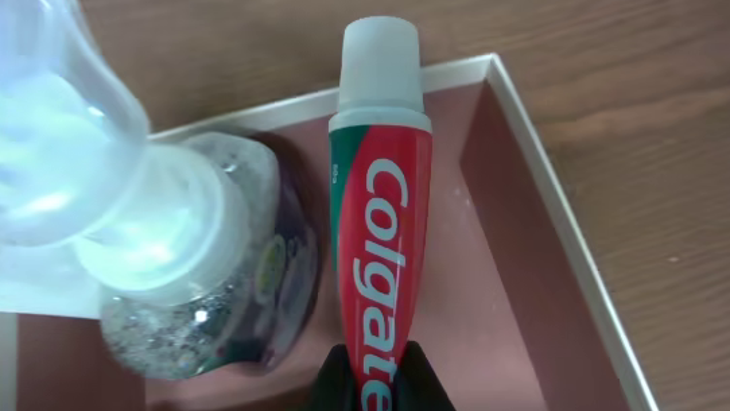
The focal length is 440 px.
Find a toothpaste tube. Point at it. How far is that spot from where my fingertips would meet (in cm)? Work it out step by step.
Where the fingertips would meet: pixel (360, 367), depth ≈ 9.5 cm
Toothpaste tube: pixel (380, 136), depth ≈ 8.0 cm
Ahead = object depth − fingertip depth = 8.0 − 9.5 = -1.5 cm
Right of the fingertips ≈ 0.4 cm
Down from the fingertips ≈ -4.8 cm
Distance = √(ahead² + right² + down²) = √((-1.5)² + 0.4² + (-4.8)²) = 5.0 cm
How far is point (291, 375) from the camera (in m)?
0.21
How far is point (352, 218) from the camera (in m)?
0.08
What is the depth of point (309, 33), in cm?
28.5
